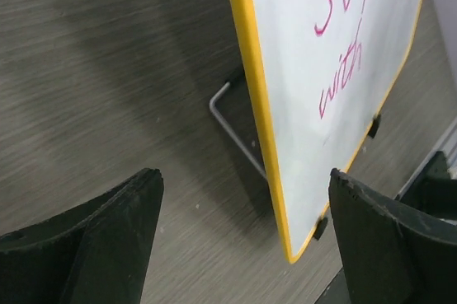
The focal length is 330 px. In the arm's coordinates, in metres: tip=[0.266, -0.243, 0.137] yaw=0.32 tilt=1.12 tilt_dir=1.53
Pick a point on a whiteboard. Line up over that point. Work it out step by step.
Whiteboard: at (326, 8)
Going straight down, the gripper lands at: (153, 178)
Gap right in the picture ≈ 0.034 m
Gap up in the picture ≈ 0.084 m
Picture right, in the arm's axes = (cos(yaw), sin(yaw)) = (cos(0.32), sin(0.32)) = (0.949, 0.315)
Picture up, in the arm's axes = (-sin(yaw), cos(yaw)) = (-0.315, 0.949)
Move = gap right · picture right + gap up · picture up = 0.034 · (0.949, 0.315) + 0.084 · (-0.315, 0.949) = (0.006, 0.090) m
New position = tip + move = (0.266, -0.243) + (0.006, 0.090) = (0.272, -0.153) m
Distance to move = √(0.006² + 0.090²) = 0.090 m
Lined up before moving (within 0.02 m)? 0.090 ≥ 0.02, so no
